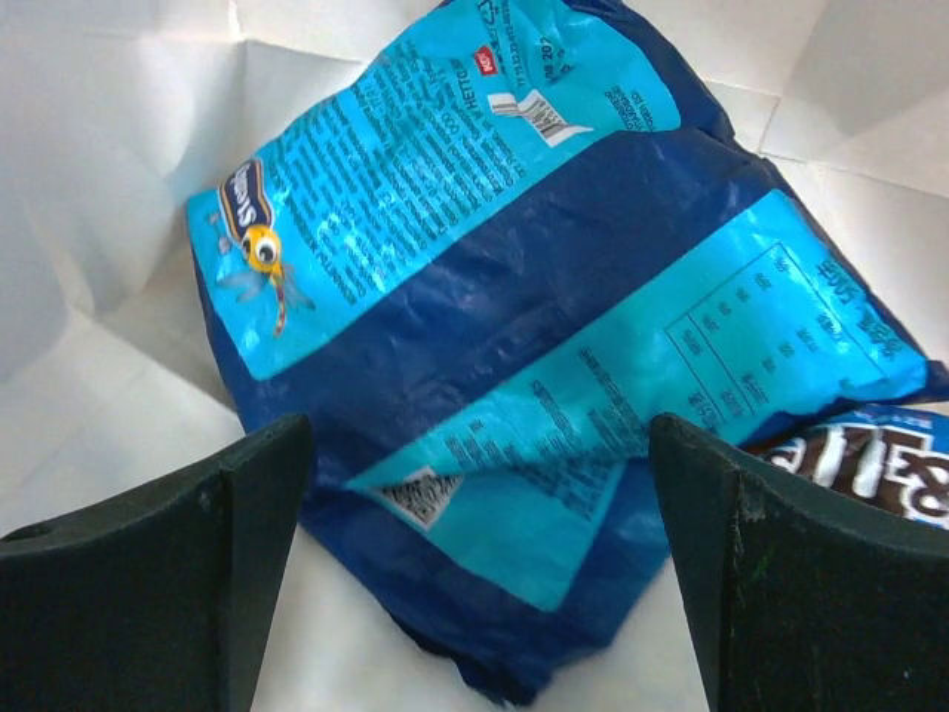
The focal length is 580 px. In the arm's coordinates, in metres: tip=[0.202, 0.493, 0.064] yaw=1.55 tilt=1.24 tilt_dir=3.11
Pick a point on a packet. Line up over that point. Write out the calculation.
Packet: pixel (512, 251)
Going straight down, the gripper lands at: (479, 425)
Offset right in the picture ≈ 0.008 m
Offset up in the picture ≈ 0.039 m
Picture right, in the arm's axes = (cos(yaw), sin(yaw)) = (cos(1.55), sin(1.55)) = (0.021, 1.000)
Picture up, in the arm's axes = (-sin(yaw), cos(yaw)) = (-1.000, 0.021)
Move = offset right × picture right + offset up × picture up = 0.008 × (0.021, 1.000) + 0.039 × (-1.000, 0.021) = (-0.039, 0.009) m
Goal = tip + move = (0.202, 0.493) + (-0.039, 0.009) = (0.163, 0.502) m
Distance to move = √((-0.039)² + 0.009²) = 0.040 m
Already lined up (within 0.02 m)? 0.040 ≥ 0.02, so no
